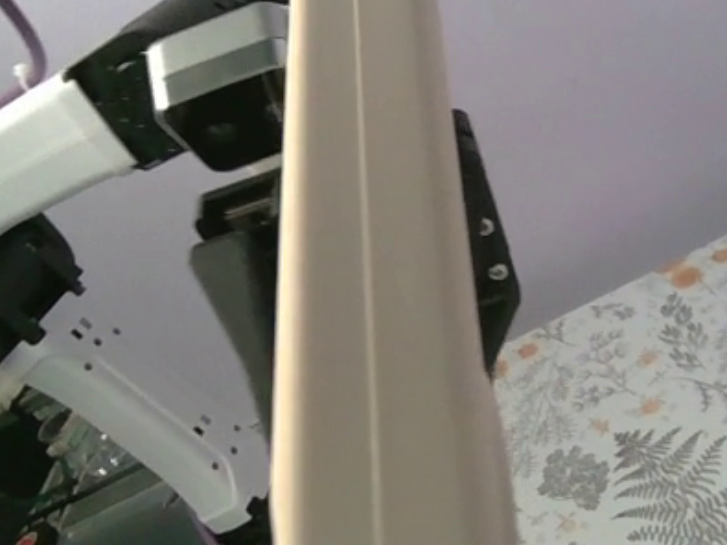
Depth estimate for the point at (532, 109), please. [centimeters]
About 75.9 cm.
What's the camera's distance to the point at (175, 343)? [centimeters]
About 90.3 cm.
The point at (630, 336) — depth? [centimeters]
About 72.0 cm.
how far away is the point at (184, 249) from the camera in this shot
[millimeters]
About 846 mm.
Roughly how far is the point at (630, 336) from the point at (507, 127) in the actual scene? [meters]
About 0.231 m.
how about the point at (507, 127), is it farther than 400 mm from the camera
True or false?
True.
